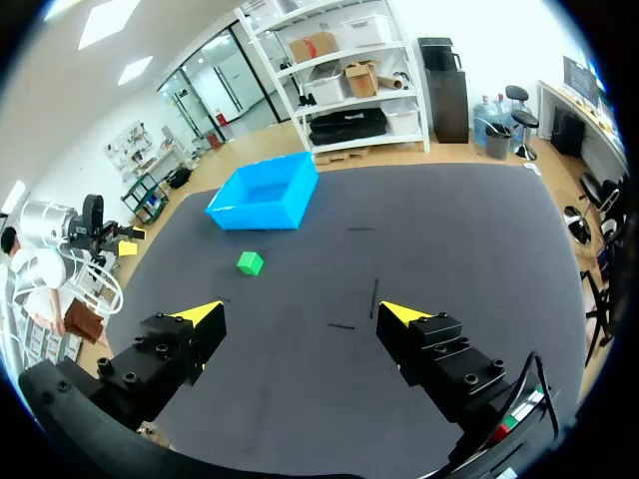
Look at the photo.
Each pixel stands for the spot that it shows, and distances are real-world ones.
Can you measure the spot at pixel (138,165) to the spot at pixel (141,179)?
0.51 m

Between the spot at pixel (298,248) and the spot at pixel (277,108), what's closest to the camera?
the spot at pixel (298,248)

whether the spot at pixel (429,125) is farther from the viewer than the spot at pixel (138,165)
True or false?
false

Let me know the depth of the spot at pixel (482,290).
0.20 m

